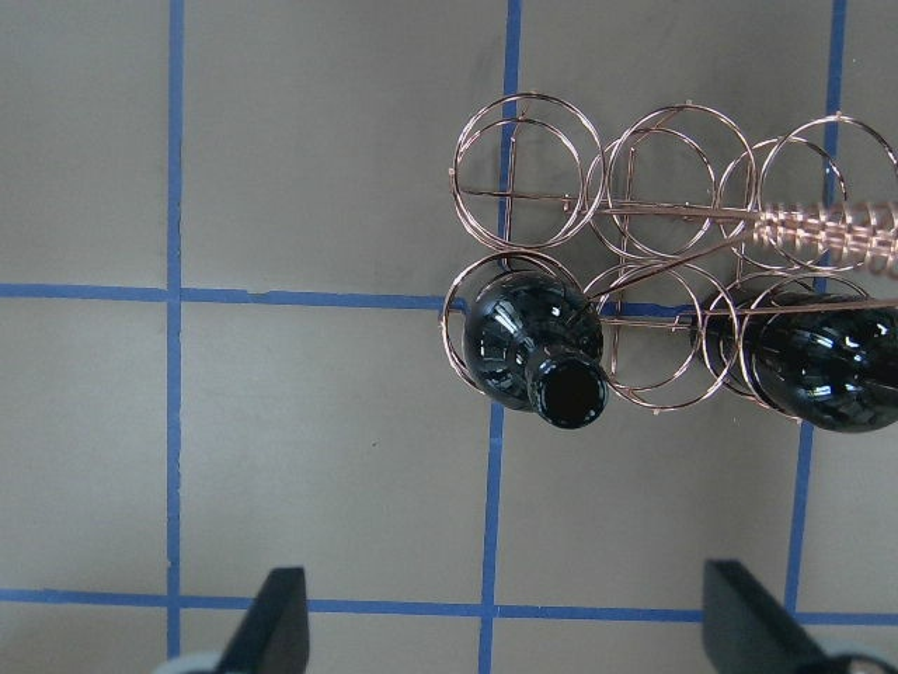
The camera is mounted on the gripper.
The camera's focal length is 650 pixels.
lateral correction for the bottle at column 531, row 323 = Right.
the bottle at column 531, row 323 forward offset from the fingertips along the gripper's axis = 16 centimetres.
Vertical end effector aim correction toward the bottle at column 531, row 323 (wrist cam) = Up.
